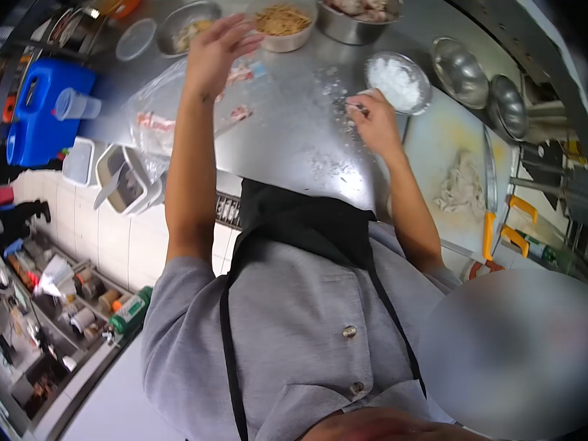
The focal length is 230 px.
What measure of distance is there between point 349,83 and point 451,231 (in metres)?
0.427

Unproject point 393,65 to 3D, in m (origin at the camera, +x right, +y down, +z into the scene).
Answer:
(0.221, -0.338, 0.370)

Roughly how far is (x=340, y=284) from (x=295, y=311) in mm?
51

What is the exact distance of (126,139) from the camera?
1.420 feet

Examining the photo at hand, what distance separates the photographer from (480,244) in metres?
0.482

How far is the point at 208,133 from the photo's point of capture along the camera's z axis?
0.287 meters

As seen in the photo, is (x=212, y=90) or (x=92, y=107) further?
(x=92, y=107)

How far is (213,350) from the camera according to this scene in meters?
0.172

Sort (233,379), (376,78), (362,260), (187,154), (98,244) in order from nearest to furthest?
(233,379)
(362,260)
(187,154)
(376,78)
(98,244)

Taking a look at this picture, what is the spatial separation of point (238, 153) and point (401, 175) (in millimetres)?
333

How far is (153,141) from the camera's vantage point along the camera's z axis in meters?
0.436

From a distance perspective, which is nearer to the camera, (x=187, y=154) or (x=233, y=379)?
(x=233, y=379)

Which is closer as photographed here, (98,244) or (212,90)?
(212,90)

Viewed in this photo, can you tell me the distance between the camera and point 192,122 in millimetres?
257

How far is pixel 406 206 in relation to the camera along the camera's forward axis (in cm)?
35.0

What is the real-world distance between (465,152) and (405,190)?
0.276m

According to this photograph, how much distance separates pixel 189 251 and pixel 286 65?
422 mm

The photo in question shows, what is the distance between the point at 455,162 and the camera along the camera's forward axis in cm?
42.7

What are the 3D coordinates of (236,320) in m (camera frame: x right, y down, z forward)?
(-0.053, 0.093, 0.190)

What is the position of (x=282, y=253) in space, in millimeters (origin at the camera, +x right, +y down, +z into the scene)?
(-15, 41, 278)

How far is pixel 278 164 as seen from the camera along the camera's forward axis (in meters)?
0.465

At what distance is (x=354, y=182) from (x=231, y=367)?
0.414m

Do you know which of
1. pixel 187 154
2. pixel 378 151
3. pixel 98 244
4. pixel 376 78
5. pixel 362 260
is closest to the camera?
pixel 362 260
